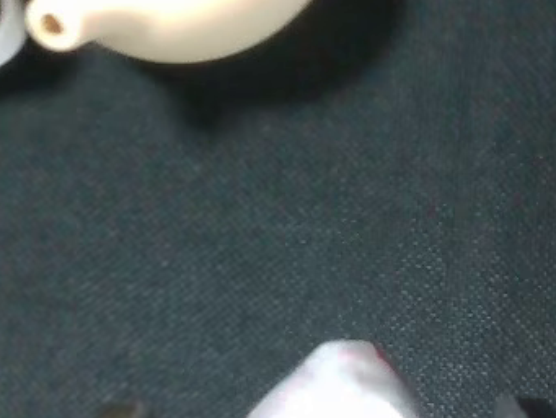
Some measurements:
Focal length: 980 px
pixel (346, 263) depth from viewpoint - 275 mm
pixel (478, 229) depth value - 278 mm
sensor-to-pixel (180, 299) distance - 273 mm
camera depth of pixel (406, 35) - 286 mm
